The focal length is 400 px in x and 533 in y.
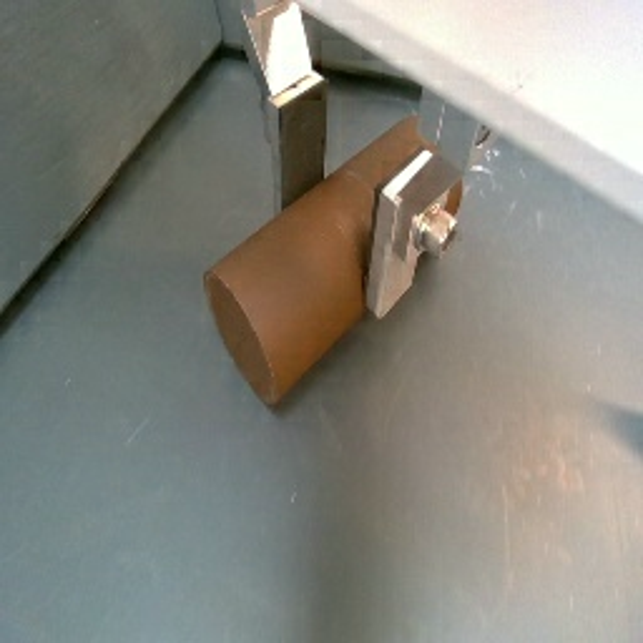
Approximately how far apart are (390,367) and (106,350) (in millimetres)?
112

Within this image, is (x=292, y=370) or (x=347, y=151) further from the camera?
(x=347, y=151)

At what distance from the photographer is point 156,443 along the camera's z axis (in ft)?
0.45

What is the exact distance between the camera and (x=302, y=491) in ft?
0.42

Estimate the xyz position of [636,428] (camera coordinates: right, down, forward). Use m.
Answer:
(0.115, 0.028, 0.138)

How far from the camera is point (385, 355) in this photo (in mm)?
154

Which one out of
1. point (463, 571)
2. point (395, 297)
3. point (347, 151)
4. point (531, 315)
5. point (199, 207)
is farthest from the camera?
point (347, 151)

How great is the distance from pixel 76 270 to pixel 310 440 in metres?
0.12

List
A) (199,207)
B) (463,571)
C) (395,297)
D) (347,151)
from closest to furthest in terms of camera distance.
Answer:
1. (463,571)
2. (395,297)
3. (199,207)
4. (347,151)

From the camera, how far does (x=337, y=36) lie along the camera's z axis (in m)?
0.24

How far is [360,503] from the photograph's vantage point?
127mm

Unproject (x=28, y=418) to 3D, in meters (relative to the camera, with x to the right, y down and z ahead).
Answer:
(-0.104, 0.026, 0.141)

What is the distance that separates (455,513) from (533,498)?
0.03m

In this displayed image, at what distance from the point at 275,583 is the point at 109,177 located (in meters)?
0.17

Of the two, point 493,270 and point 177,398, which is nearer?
point 177,398

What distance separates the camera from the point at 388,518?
0.12 m

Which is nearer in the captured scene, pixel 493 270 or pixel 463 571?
pixel 463 571

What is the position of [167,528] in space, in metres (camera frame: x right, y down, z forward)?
(-0.046, 0.048, 0.123)

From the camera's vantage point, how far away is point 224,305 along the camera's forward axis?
0.13 meters

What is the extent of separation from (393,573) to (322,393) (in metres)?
0.05

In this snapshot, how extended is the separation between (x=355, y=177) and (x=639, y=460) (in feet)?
0.41

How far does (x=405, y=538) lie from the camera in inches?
4.79

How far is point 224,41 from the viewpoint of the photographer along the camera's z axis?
0.27 meters
